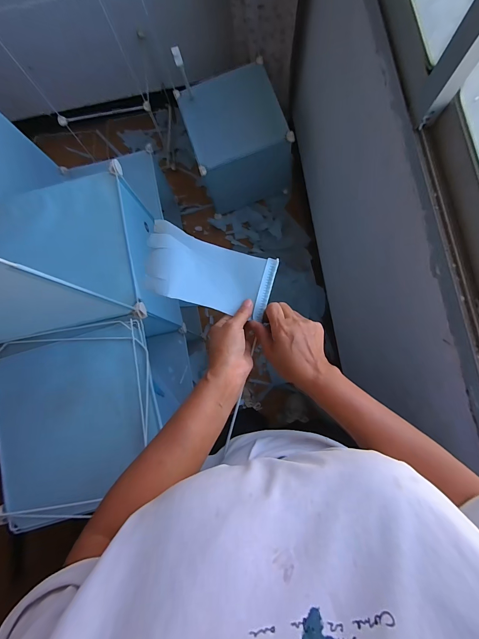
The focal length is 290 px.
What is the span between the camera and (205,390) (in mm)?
347

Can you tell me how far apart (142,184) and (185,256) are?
82.2 cm

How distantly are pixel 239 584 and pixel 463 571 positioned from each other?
0.411 feet

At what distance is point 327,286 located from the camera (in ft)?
4.075

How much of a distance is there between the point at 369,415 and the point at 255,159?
114.3cm

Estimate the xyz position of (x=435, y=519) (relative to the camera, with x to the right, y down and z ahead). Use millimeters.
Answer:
(127, 129, 187)

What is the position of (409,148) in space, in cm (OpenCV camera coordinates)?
(30.3, -30.6, 51.1)

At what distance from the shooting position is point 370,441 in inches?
13.07

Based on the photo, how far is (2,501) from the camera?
0.609m

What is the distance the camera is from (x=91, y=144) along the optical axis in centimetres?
150.3

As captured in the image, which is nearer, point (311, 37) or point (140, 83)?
point (311, 37)

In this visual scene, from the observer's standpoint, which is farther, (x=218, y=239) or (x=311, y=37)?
(x=218, y=239)

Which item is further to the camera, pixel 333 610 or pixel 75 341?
pixel 75 341

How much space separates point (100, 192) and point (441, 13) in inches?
31.40

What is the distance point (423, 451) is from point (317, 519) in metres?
0.178

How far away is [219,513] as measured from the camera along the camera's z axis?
0.205 meters

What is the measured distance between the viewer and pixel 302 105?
115.5cm

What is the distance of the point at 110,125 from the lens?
154.6 centimetres

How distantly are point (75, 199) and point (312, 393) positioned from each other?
0.726 metres

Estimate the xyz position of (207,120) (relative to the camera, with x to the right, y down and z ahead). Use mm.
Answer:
(-125, -782, 1121)

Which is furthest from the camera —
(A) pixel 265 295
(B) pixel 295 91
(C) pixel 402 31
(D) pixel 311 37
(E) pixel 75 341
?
(B) pixel 295 91

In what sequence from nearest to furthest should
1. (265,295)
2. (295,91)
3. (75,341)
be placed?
(265,295) → (75,341) → (295,91)

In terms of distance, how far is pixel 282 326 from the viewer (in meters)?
0.374
